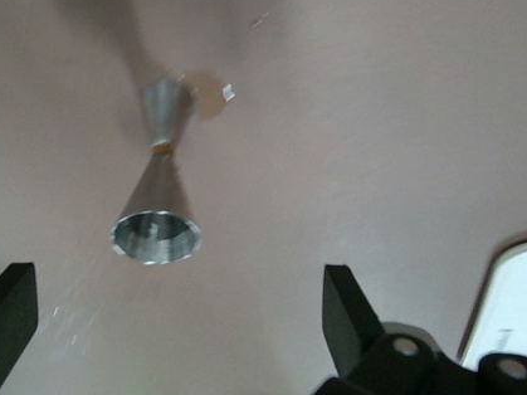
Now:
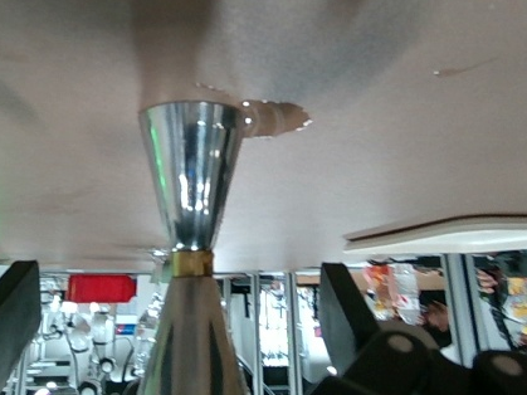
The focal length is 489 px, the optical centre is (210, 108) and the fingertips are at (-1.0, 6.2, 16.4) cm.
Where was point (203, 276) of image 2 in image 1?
[164, 154]
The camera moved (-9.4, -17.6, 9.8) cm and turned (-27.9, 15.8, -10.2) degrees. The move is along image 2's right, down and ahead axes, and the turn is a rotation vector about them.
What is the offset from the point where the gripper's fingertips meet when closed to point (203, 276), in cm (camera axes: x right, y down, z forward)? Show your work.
In image 1: (164, 154)
Lens distortion: small
Corrected for the turn = (164, 154) rotated by (27.9, -15.8, 10.2) degrees = (23, -126)
Disparity in y = -126 - 276 = -402 px
Pixels from centre = -126 - 108 = -234 px
Depth = (focal length * move down - pixels from centre * move ahead) / disparity = (489 * (-17.6) - (-234) * 9.8) / (-402) = (-8606.4 - (-2293.2)) / (-402) = -6313.2 / (-402) = 15.7 cm
Right of the camera = (x - centre x) * depth / focal length = (203 - 210) * 15.7 / 489 = -0.2 cm
Down from the camera = (y - centre y) * depth / focal length = (276 - 108) * 15.7 / 489 = 5.4 cm
Offset = (right, down, depth) - fingertips = (-0.2, 5.4, 15.7) - (-1.0, 6.2, 16.4) = (0.8, -0.8, -0.7) cm
Between the fingers? yes
